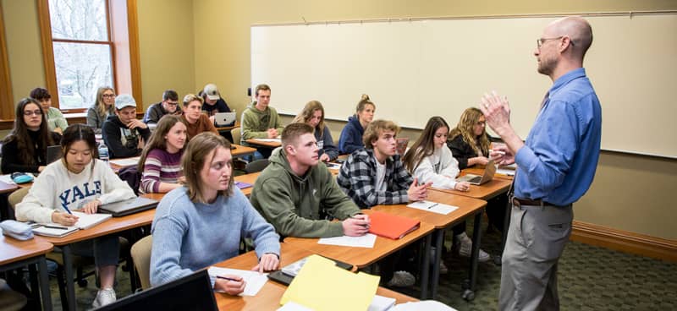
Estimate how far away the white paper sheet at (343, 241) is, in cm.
213.5
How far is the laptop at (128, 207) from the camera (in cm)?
259.2
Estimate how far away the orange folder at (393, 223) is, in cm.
233.8
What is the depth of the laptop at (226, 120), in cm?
626.6
